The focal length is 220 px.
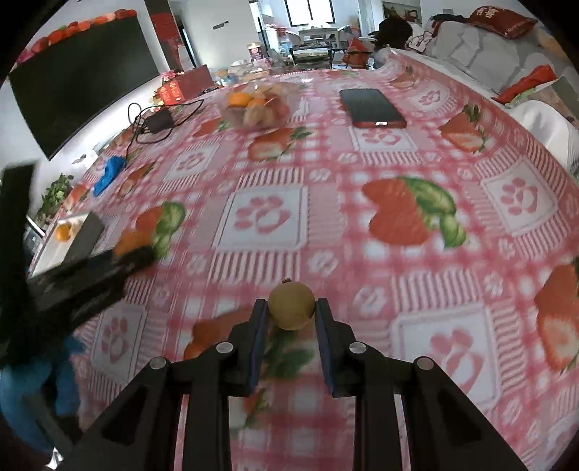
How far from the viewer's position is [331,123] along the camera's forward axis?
0.263m

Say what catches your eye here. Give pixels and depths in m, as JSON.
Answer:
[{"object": "small round yellow-brown fruit", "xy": [291, 306], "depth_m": 0.109}, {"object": "flat dark phone", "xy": [371, 108], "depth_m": 0.263}]

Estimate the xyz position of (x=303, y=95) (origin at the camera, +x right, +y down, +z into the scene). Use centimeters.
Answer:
(2.2, -29.3, 35.8)

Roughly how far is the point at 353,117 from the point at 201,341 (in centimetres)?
29.8

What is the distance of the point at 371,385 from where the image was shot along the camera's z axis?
0.057 meters

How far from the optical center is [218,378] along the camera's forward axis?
6.1cm

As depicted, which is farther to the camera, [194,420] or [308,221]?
[308,221]

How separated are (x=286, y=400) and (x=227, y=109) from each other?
0.328 metres

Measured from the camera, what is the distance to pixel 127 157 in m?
0.394

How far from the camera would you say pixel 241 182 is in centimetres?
21.6

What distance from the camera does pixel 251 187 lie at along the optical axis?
8.12 inches

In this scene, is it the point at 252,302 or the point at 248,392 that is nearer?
the point at 248,392

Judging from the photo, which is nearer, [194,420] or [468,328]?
[194,420]

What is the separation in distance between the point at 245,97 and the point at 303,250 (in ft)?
0.895

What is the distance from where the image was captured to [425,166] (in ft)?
0.609

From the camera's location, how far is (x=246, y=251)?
0.538 ft

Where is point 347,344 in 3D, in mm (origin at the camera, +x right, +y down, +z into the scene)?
(22, 38, 81)

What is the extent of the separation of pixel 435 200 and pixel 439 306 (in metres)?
0.094
